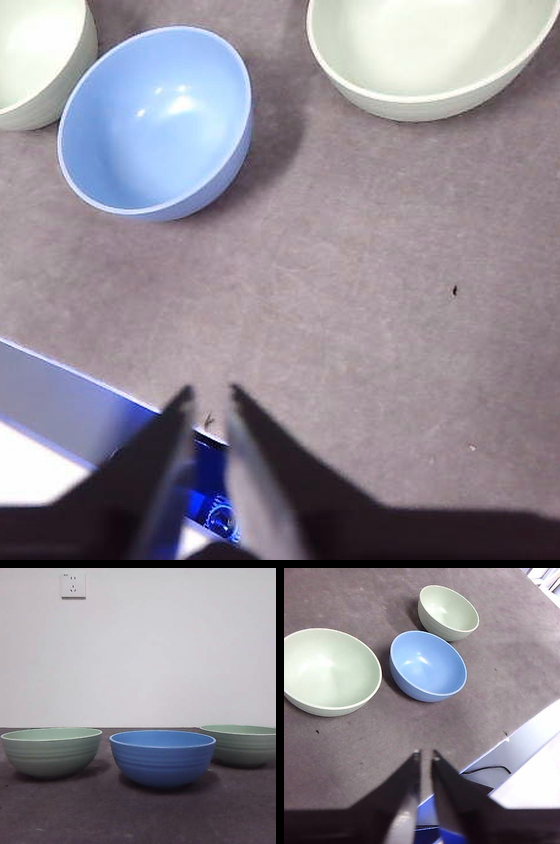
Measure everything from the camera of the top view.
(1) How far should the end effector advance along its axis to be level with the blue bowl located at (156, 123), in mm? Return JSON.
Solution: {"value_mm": 315}
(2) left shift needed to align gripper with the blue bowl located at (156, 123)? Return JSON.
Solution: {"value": true}
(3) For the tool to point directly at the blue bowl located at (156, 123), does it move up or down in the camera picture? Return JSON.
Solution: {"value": "up"}
